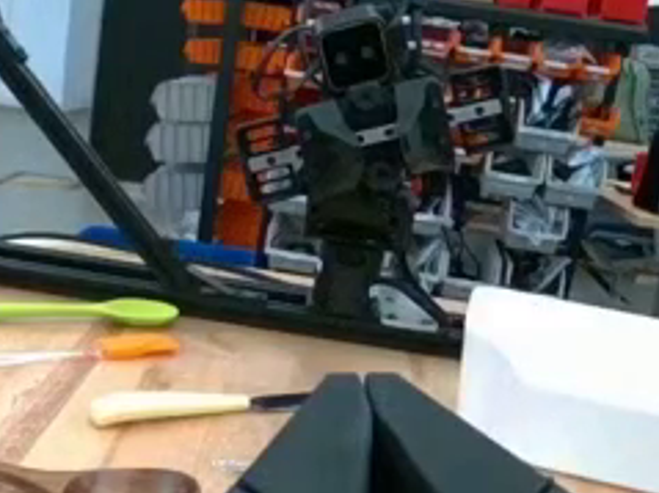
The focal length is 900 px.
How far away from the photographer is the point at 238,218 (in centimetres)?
291.6

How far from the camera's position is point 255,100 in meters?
2.84

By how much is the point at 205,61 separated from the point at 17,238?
7.069ft

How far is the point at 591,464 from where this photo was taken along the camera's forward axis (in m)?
0.58

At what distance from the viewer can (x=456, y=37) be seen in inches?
90.06

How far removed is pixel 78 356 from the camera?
64.9cm

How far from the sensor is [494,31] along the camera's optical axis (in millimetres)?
2288

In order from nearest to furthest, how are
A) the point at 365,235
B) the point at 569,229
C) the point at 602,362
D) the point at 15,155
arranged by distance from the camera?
the point at 602,362, the point at 365,235, the point at 569,229, the point at 15,155

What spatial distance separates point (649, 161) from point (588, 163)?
14.9 cm

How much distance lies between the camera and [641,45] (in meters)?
2.41

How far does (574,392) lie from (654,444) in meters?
0.06

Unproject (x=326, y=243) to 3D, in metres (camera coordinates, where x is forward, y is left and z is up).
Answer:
(0.767, 0.004, 0.002)

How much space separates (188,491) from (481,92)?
32.8 cm

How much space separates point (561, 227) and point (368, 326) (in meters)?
1.71

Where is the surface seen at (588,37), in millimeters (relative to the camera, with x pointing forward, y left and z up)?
(2273, -641, 522)

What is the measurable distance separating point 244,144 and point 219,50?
2.38 m

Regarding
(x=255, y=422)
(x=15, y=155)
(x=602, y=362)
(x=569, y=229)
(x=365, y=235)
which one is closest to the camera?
(x=255, y=422)

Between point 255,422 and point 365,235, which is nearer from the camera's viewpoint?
point 255,422

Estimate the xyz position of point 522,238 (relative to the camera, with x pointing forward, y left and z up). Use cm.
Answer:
(237.7, -50.0, 2.1)

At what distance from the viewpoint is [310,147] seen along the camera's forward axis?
597 mm

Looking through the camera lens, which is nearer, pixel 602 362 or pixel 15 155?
pixel 602 362

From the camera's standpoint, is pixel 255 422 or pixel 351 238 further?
pixel 351 238

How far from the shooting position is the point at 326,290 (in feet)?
2.55
